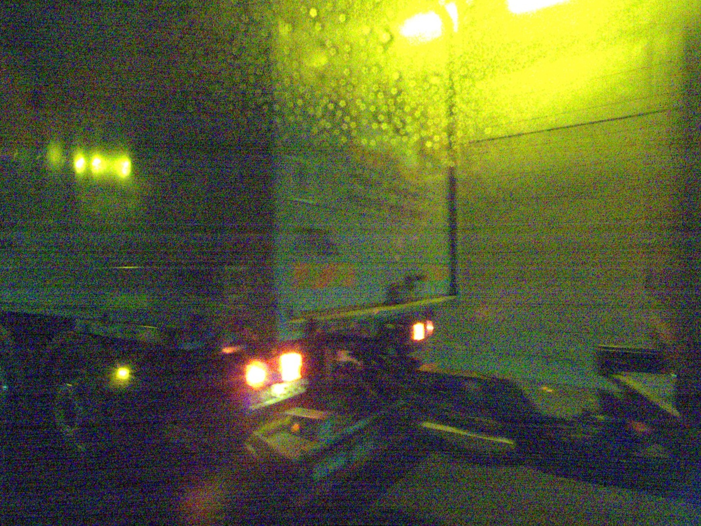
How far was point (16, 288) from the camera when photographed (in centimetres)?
363

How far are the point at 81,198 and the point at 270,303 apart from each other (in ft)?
6.15

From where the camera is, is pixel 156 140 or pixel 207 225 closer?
pixel 207 225

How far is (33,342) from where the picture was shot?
3.78 meters

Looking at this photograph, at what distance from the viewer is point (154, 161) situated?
2.57 meters

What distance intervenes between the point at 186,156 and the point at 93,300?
1.26m

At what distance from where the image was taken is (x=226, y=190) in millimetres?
2241

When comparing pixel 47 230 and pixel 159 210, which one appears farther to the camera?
pixel 47 230

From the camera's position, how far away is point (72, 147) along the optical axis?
312cm

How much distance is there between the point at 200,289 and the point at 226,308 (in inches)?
9.3

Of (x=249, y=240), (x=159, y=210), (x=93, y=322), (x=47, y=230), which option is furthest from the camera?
(x=47, y=230)

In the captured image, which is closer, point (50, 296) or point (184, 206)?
point (184, 206)

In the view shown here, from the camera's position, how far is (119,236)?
109 inches

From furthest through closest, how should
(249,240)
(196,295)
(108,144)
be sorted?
(108,144)
(196,295)
(249,240)

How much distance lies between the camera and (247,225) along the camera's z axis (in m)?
2.14

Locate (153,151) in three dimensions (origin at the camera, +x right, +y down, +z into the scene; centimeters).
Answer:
(-116, -63, 257)

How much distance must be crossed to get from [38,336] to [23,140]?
1.63 meters

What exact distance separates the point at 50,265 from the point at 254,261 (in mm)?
2147

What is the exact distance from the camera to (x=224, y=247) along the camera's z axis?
2.24 m

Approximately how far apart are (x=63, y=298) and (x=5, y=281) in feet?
3.38

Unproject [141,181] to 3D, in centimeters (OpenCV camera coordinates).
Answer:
(-127, -47, 265)

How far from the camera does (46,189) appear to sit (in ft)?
10.9

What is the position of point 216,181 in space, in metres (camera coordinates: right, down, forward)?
(-0.70, -0.41, 2.28)
